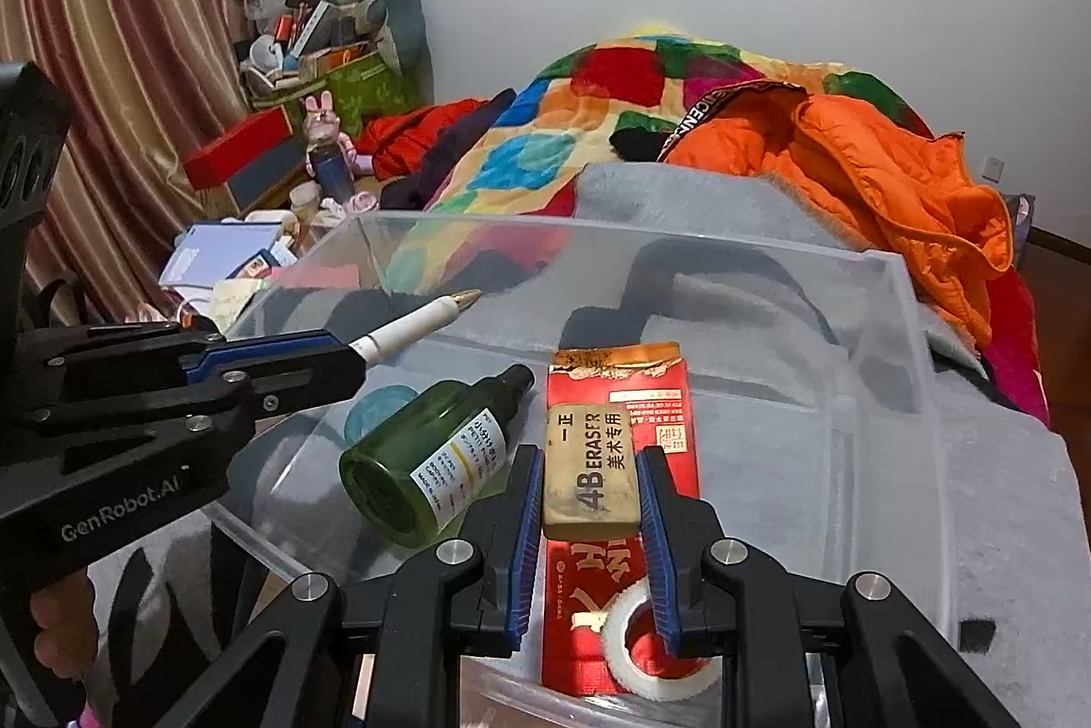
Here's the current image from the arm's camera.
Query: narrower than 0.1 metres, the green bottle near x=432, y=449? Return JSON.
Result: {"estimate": true}
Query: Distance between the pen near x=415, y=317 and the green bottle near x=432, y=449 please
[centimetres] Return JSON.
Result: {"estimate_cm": 5.3}
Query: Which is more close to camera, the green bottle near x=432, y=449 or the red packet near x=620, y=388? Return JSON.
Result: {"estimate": "green bottle"}
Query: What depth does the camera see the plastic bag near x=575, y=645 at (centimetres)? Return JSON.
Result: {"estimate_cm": 13.2}
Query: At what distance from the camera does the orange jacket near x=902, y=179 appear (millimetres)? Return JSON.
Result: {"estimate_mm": 335}
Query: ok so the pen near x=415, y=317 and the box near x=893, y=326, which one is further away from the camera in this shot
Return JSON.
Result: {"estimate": "pen"}
